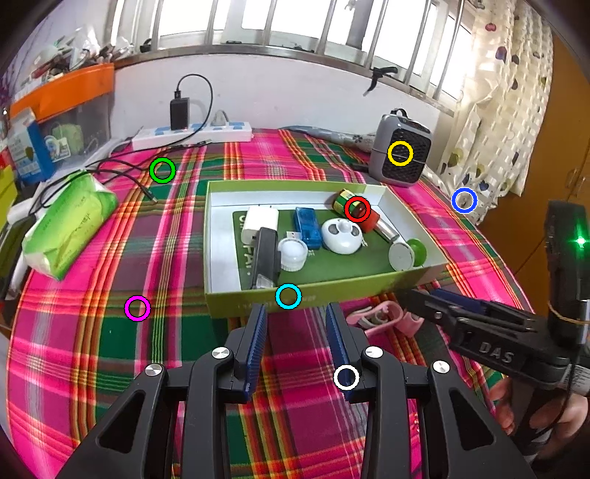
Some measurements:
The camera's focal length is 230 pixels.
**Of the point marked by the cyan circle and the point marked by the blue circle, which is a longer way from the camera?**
The point marked by the blue circle.

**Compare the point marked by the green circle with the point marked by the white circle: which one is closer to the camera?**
The point marked by the white circle.

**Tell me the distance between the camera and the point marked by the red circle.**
0.254m.

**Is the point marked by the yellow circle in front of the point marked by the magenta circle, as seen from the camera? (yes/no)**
No.

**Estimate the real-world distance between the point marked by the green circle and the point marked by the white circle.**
0.365m.

